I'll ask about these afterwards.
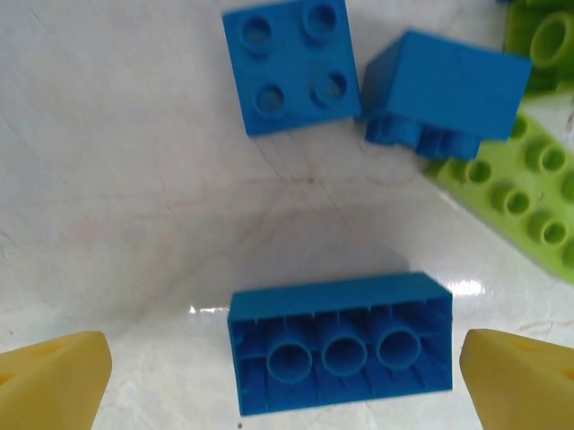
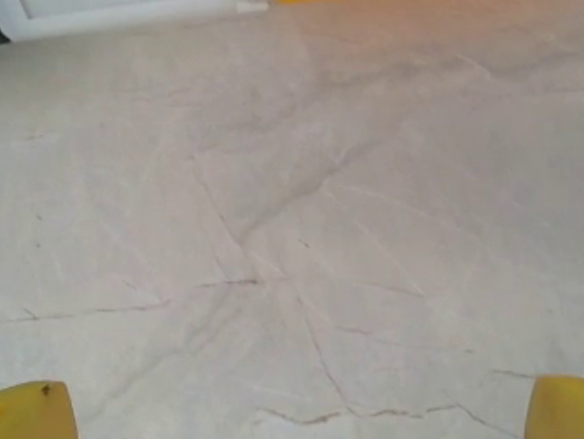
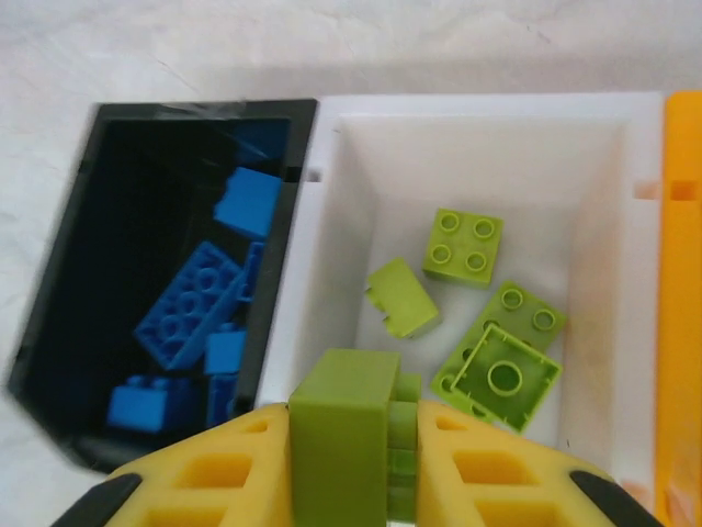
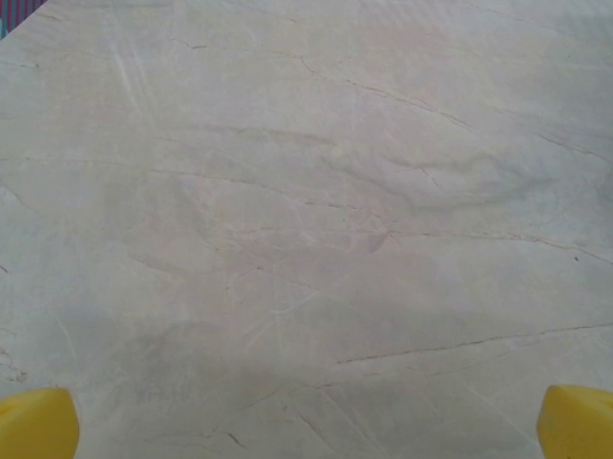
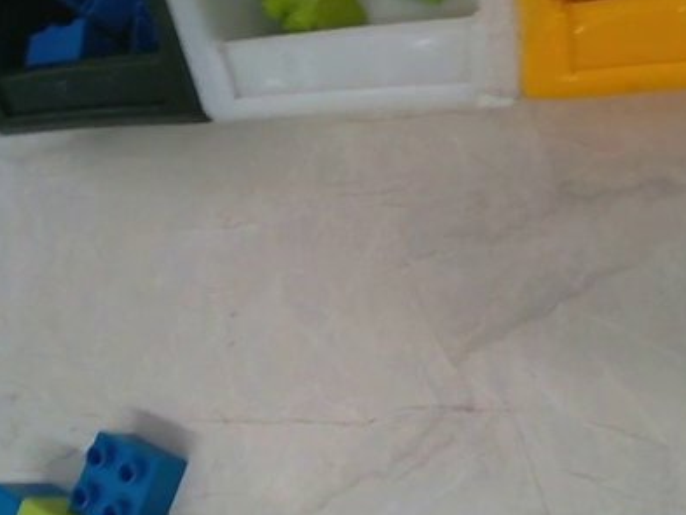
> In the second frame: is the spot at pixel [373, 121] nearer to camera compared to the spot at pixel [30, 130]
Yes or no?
Yes.
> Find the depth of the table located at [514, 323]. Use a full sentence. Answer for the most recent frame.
The table located at [514, 323] has a depth from the camera of 23.2 centimeters.
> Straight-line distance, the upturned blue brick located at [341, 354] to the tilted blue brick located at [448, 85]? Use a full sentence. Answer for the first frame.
Taking depth into account, the upturned blue brick located at [341, 354] and the tilted blue brick located at [448, 85] are 7.9 centimeters apart.
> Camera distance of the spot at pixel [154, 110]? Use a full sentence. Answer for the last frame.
Along the camera's viewing axis, the spot at pixel [154, 110] is 28.3 centimeters out.
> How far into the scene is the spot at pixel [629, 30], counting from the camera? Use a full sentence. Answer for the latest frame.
In camera coordinates, the spot at pixel [629, 30] has a depth of 19.9 centimeters.
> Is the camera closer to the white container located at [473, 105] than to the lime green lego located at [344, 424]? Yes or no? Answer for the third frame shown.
No.
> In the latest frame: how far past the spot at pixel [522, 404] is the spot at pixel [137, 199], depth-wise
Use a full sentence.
The difference in camera distance, the spot at pixel [137, 199] minus the spot at pixel [522, 404], is 9.3 centimeters.
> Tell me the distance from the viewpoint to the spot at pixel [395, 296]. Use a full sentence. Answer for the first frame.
The scene depth at the spot at pixel [395, 296] is 10.3 centimeters.
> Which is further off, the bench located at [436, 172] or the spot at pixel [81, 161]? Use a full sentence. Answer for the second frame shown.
Between the bench located at [436, 172] and the spot at pixel [81, 161], the one lying at greater depth is the spot at pixel [81, 161].
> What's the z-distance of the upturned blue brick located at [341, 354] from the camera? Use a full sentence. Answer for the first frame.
Seen from the camera, the upturned blue brick located at [341, 354] lies at a depth of 10.6 centimeters.
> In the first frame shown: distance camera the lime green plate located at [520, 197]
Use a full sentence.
From the lens, the lime green plate located at [520, 197] is about 10.7 centimeters away.
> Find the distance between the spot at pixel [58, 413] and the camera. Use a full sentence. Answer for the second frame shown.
Looking through the camera, the spot at pixel [58, 413] is about 9.1 centimeters away.
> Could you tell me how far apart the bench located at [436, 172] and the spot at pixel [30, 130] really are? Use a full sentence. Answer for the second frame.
The bench located at [436, 172] and the spot at pixel [30, 130] are 18.2 centimeters apart.
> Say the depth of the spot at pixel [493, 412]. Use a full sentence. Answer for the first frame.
The range from the camera to the spot at pixel [493, 412] is 8.1 centimeters.
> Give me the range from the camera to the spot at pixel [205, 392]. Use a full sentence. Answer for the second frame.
The distance from the camera to the spot at pixel [205, 392] is 25.5 centimeters.
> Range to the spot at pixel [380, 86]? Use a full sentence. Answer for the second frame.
The scene depth at the spot at pixel [380, 86] is 26.0 centimeters.
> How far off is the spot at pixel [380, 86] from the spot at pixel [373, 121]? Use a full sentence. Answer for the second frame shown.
The spot at pixel [373, 121] and the spot at pixel [380, 86] sit about 1.4 centimeters from each other.
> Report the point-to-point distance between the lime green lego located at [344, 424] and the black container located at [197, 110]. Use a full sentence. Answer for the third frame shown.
The distance of the lime green lego located at [344, 424] from the black container located at [197, 110] is about 16.6 centimeters.
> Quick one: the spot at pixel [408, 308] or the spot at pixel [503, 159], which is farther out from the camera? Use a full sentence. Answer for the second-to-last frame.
For the spot at pixel [503, 159] versus the spot at pixel [408, 308], the deeper object is the spot at pixel [503, 159].
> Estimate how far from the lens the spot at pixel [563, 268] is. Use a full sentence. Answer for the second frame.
The spot at pixel [563, 268] lies at roughly 22.7 centimeters from the camera.
